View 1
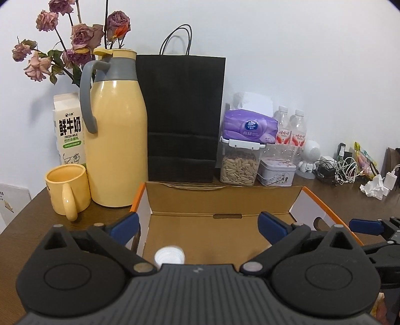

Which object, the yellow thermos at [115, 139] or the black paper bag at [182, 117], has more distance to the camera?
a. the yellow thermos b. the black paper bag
b
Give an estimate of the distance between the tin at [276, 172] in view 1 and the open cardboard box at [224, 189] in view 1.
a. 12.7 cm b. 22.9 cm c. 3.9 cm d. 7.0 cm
b
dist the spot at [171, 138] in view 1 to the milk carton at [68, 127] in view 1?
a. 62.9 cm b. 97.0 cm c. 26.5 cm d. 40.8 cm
c
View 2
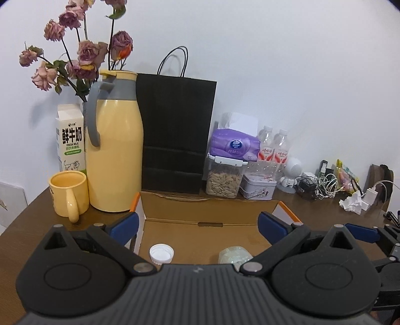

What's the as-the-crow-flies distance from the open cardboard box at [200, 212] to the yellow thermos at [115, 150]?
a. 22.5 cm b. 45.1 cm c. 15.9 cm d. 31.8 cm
a
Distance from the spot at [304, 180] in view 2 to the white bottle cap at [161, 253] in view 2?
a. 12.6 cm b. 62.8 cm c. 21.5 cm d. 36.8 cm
b
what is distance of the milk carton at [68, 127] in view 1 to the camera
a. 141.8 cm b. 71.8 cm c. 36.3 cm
c
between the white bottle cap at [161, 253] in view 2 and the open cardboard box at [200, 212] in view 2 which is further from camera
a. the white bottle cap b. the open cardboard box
b
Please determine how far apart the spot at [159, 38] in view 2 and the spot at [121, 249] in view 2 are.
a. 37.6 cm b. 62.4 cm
b
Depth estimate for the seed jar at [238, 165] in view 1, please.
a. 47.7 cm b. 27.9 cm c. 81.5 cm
a
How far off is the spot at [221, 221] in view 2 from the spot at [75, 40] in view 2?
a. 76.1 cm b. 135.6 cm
a
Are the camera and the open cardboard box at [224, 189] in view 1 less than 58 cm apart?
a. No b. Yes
b
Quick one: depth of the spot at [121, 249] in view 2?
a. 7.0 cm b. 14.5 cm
a
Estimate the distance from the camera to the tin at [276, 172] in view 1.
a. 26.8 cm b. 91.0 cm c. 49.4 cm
c
